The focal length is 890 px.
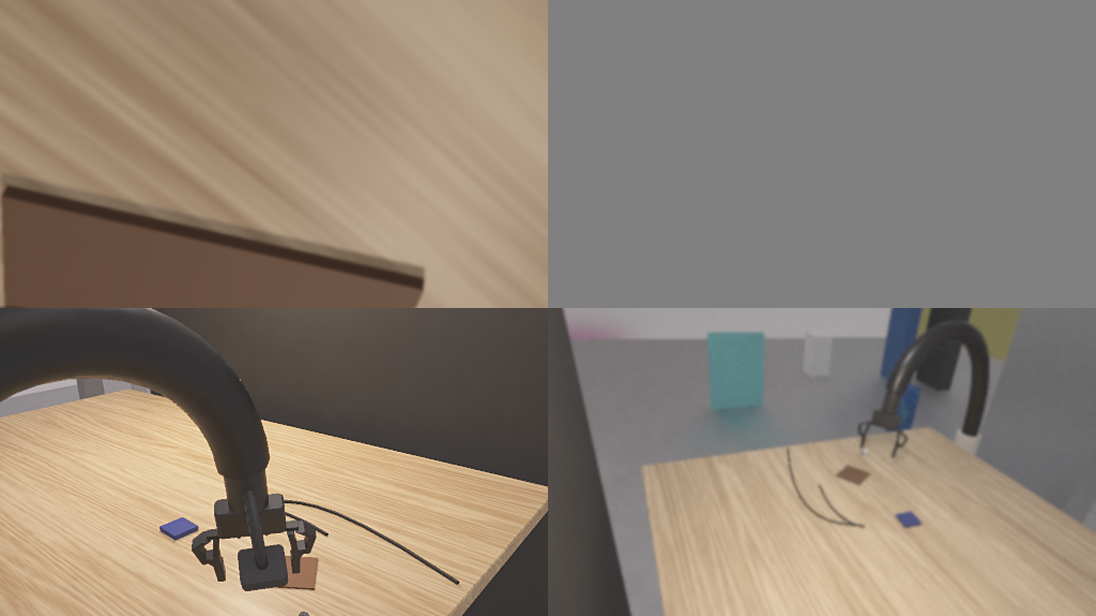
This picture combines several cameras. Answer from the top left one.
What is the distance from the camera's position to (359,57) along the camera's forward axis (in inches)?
5.53

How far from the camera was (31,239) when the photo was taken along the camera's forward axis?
178mm

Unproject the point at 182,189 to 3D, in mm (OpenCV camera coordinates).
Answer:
(-17, 6, 167)

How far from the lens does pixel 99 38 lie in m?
0.15

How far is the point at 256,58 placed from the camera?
0.472 ft

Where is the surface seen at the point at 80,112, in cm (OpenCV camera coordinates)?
(-3.3, -0.7, 15.8)

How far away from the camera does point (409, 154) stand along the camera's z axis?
0.15m

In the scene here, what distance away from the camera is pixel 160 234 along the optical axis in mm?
171

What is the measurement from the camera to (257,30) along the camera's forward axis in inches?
5.52

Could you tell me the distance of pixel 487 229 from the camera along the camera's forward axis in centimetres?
16.2

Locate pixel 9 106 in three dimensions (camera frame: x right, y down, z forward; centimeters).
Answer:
(-4.6, -0.8, 16.0)

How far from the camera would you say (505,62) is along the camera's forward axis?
5.38 inches
